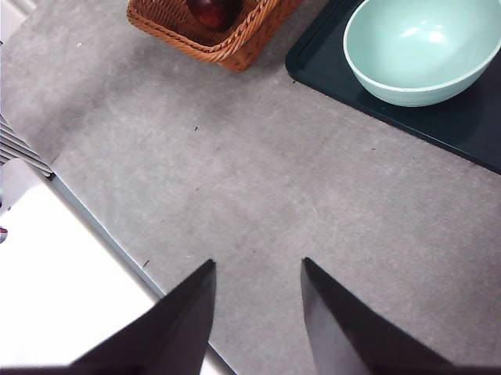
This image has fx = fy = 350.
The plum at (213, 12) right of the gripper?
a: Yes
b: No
b
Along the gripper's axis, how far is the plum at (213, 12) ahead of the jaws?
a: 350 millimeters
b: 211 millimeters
a
